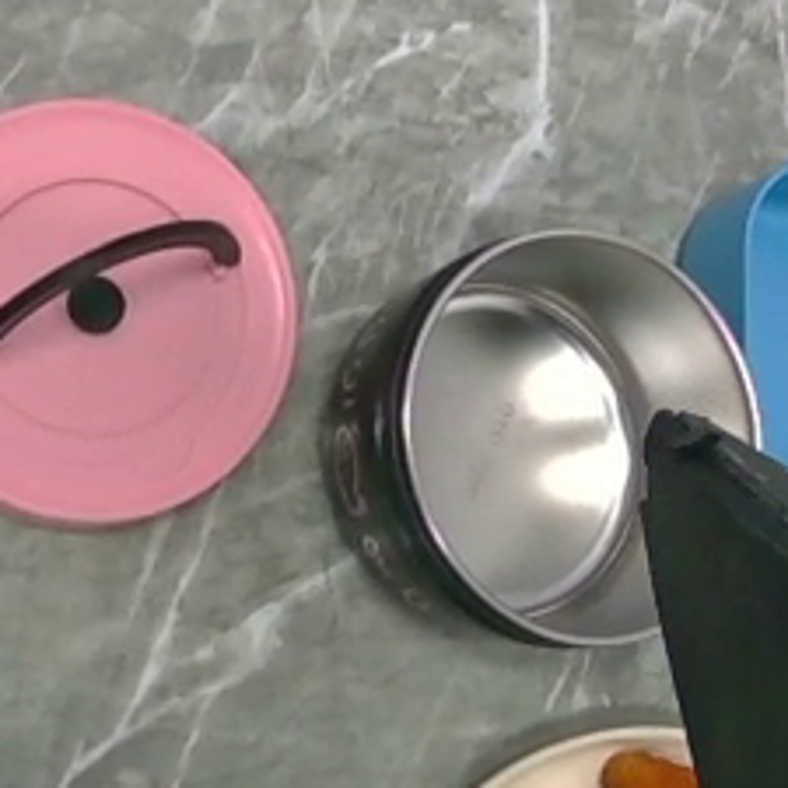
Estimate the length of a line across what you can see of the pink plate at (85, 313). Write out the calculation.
True size: about 12.1 cm
Opposite edges: (85, 99), (85, 523)
Apparent size = 523 - 99 = 424 px
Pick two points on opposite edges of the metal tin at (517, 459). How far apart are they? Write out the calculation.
True size: about 12.1 cm
Opposite edges: (436, 611), (632, 247)
Apparent size = sqrt((632 - 436)^2 + (611 - 247)^2) = 413 px
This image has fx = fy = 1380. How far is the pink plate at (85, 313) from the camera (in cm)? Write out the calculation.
Distance = focal length * true size / apparent size = 1380 * 12.1 / 424 = 39.4 cm
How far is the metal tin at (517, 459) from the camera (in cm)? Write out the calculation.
Distance = focal length * true size / apparent size = 1380 * 12.1 / 413 = 40.4 cm
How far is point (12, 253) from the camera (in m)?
0.384
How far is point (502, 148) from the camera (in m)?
0.472
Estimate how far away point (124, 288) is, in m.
0.395
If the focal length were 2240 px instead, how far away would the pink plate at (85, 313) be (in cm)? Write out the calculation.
Distance = focal length * true size / apparent size = 2240 * 12.1 / 424 = 63.9 cm
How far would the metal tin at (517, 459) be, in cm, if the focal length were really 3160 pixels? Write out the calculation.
Distance = focal length * true size / apparent size = 3160 * 12.1 / 413 = 92.6 cm
